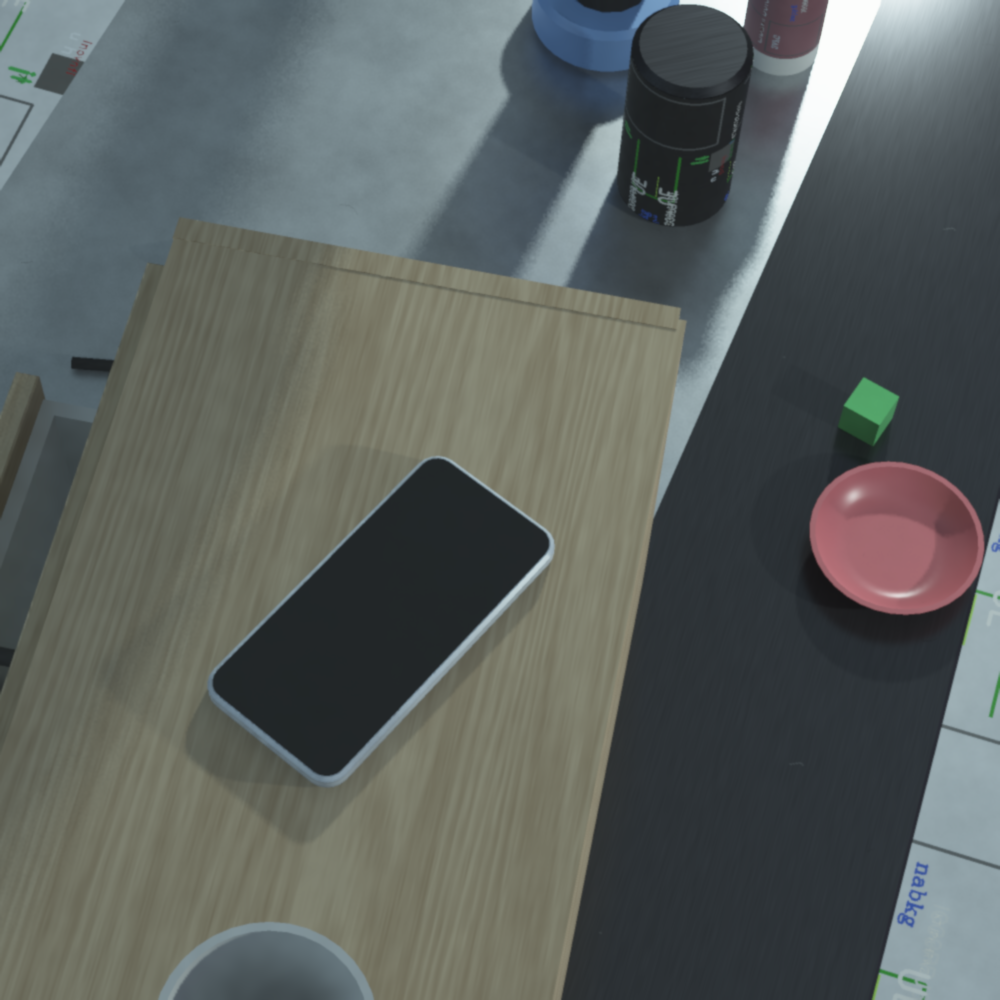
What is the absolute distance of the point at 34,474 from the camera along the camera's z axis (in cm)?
116.2

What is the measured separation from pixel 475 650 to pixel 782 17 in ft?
1.873

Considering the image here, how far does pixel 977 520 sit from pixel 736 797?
20.2 cm

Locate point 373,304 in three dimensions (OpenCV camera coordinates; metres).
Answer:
(-0.055, -0.085, 1.036)

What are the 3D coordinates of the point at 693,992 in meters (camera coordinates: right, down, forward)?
(0.093, 0.236, 1.137)

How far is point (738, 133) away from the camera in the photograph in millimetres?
1315

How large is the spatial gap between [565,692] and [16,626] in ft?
1.169

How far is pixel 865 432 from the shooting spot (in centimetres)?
128.7

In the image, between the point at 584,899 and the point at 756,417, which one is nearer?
the point at 584,899

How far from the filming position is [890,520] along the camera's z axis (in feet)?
4.153

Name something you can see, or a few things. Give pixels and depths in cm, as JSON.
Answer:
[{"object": "phone", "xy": [380, 620], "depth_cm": 95.0}, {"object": "cube", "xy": [868, 411], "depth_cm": 127.8}]

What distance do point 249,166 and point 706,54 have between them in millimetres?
281

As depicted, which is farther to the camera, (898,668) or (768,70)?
(768,70)

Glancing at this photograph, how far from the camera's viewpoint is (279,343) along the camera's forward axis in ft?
3.361

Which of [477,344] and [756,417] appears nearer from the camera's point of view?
[477,344]

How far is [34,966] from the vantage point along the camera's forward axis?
34.78 inches

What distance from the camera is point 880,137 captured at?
1.400 m

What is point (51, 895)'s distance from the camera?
2.944 feet
